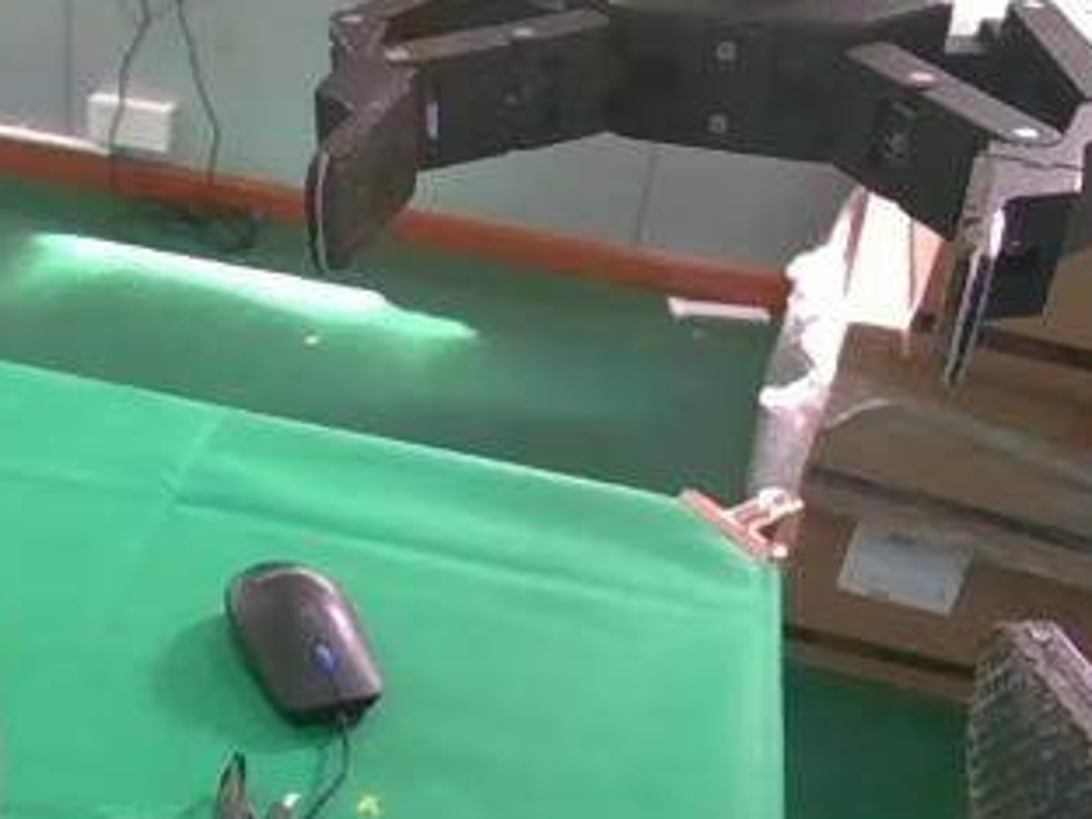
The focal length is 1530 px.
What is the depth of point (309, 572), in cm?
76.6
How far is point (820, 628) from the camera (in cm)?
193.2
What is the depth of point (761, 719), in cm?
73.1
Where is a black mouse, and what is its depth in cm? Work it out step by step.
Position in the image: (299, 642)
Opposite edges: (249, 665), (359, 620)
Apparent size = √((359 − 249)² + (665 − 620)²) = 119 px
Actual size ≈ 5.8 cm
Depth = focal length × actual size / apparent size = 1530 × 5.8 / 119 = 74.6 cm
